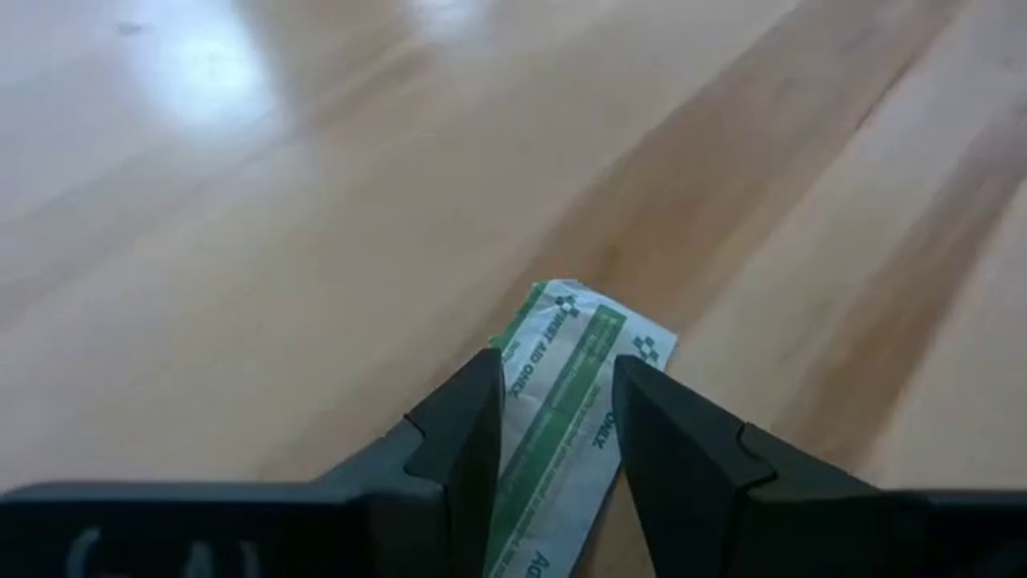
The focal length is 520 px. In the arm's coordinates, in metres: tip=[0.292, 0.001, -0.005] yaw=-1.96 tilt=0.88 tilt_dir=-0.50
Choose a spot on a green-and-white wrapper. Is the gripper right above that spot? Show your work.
Green-and-white wrapper: at (572, 386)
Spot straight below the gripper: (565, 384)
Gap right in the image ≈ 0.000 m
Gap up in the image ≈ -0.001 m
Image right, in the arm's axes = (cos(yaw), sin(yaw)) = (cos(-1.96), sin(-1.96)) = (-0.379, -0.925)
Image up, in the arm's axes = (-sin(yaw), cos(yaw)) = (0.925, -0.379)
Move = gap right × image right + gap up × image up = 0.000 × (-0.379, -0.925) + (-0.001) × (0.925, -0.379) = (-0.001, 0.000) m
New position = tip + move = (0.292, 0.001) + (-0.001, 0.000) = (0.291, 0.001) m
Distance to move = √((-0.001)² + 0.000²) = 0.001 m
Lined up (within 0.02 m)? 0.001 < 0.02, so yes
